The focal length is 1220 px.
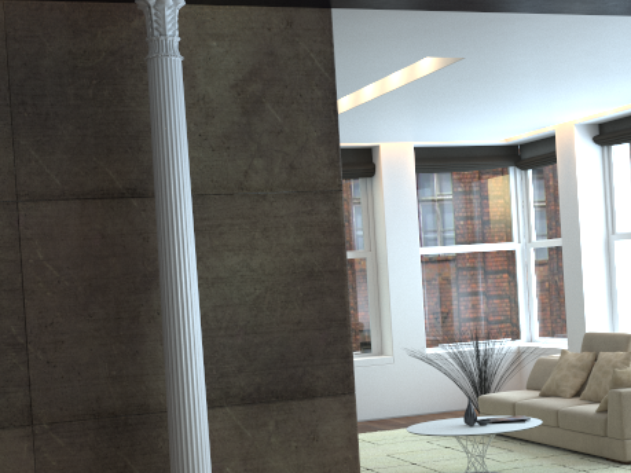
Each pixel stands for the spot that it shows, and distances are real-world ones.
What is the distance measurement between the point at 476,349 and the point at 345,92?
150 inches

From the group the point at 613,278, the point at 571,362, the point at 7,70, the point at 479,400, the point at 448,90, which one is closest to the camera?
the point at 7,70

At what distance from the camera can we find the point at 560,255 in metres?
13.5

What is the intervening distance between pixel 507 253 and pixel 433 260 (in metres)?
0.95

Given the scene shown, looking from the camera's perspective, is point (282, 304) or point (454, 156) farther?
point (454, 156)

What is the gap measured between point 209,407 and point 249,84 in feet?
5.10

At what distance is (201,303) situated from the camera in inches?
228

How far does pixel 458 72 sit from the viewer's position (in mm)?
8776

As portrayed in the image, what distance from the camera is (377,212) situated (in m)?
13.6

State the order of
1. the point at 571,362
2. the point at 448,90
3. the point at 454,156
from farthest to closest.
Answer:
the point at 454,156, the point at 571,362, the point at 448,90

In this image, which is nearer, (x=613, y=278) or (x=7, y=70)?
(x=7, y=70)

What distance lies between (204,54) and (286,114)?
19.0 inches

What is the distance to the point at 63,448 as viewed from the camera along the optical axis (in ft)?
18.3

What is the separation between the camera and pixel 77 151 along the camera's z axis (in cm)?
566

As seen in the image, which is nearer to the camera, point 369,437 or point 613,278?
point 369,437

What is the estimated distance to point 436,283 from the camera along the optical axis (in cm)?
1387

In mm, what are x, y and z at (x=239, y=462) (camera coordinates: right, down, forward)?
(-360, 1079, 5812)

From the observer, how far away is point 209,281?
5815mm

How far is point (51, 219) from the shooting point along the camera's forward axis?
18.4ft

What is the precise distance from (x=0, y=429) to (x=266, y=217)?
155 centimetres

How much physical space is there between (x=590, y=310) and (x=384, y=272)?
7.75ft

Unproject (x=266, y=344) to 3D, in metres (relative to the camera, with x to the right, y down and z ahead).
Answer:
(-0.24, 0.52, 5.88)

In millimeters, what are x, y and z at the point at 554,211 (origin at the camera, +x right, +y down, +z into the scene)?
(2695, -289, 13616)
